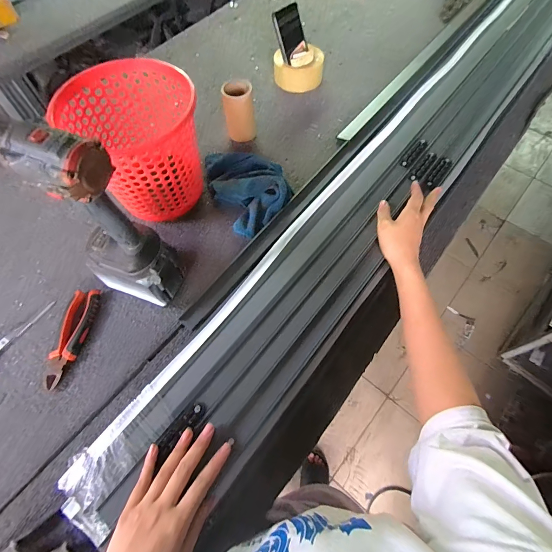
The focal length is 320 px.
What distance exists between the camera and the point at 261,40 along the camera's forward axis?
0.866 meters

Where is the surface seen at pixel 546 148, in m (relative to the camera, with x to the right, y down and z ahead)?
(1.652, -0.779, 1.986)

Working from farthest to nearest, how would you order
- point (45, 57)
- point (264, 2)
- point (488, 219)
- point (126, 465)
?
point (488, 219), point (45, 57), point (264, 2), point (126, 465)

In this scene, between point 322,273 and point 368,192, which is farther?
point 368,192

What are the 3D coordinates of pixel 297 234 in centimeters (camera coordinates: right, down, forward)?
(3.5, -6.6, 52.1)

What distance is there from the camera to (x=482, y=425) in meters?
0.362

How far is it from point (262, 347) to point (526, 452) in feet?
4.140

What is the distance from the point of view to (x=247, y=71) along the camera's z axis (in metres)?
0.787

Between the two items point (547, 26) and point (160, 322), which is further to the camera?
point (547, 26)

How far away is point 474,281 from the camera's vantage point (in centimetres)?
160.1

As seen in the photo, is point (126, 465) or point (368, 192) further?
point (368, 192)

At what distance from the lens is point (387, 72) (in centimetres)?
78.4

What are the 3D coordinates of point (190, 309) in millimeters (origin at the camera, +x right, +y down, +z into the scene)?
(-134, 52, 512)

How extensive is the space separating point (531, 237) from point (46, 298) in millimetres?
2065

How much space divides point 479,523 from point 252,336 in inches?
11.37

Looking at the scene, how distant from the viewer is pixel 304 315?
44.7 centimetres

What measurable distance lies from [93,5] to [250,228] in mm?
1191

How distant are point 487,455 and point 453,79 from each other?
71.1cm

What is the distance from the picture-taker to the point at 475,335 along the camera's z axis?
5.091 feet

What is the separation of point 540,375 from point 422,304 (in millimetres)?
1294

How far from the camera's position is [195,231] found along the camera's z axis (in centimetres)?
58.9

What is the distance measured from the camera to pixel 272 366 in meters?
0.415

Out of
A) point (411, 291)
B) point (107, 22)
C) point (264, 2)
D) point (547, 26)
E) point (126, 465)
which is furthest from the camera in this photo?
point (107, 22)
